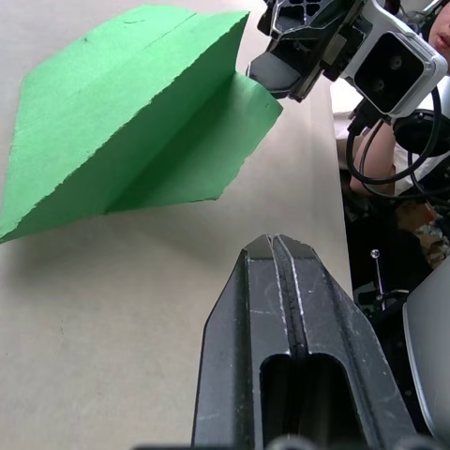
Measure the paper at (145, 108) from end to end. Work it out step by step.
Physical span ≈ 12.2 cm
Endpoints: (14, 136), (260, 85)
Apparent span = √((260 - 14)² + (136 - 85)²) = 251 px
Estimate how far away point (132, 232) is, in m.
0.169
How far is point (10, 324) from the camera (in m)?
0.114
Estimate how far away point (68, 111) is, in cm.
14.8
